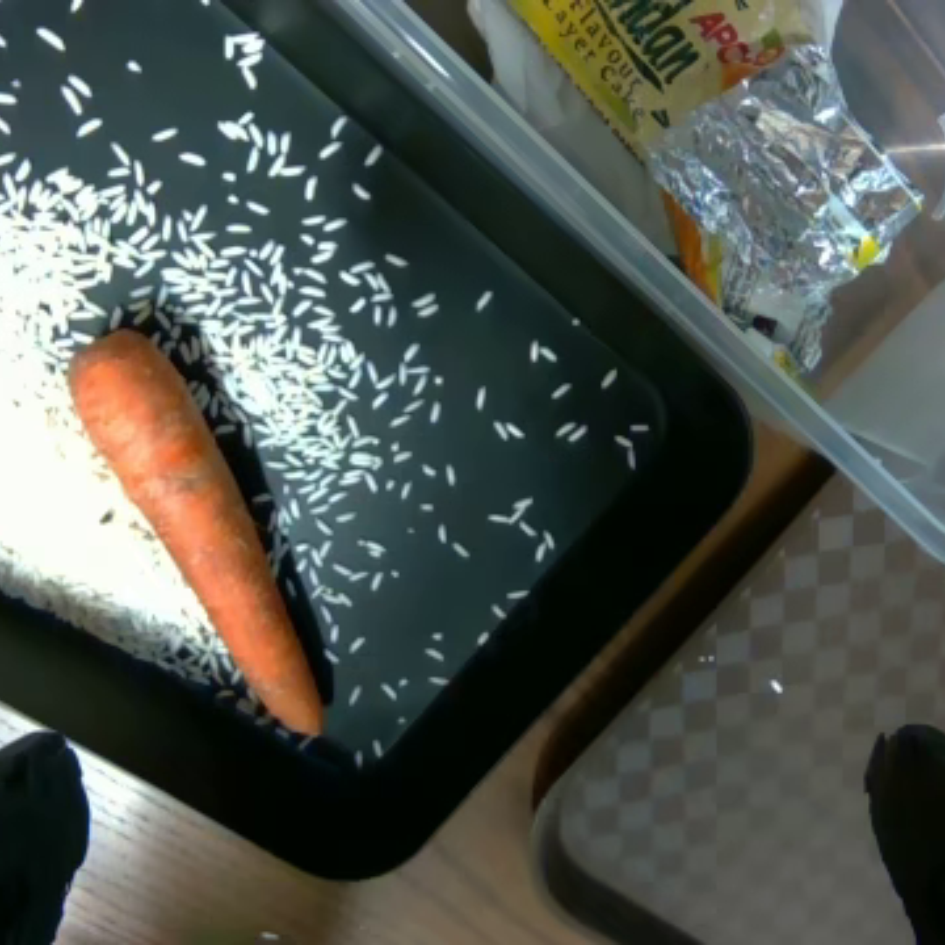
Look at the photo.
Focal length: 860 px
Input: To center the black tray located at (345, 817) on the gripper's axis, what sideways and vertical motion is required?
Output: left 4.1 centimeters, down 15.5 centimeters
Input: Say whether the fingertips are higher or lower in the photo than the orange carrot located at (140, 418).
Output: lower
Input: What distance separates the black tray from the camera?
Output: 28.3 centimeters
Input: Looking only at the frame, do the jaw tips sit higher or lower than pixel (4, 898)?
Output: higher
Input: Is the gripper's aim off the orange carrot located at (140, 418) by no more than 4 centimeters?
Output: no
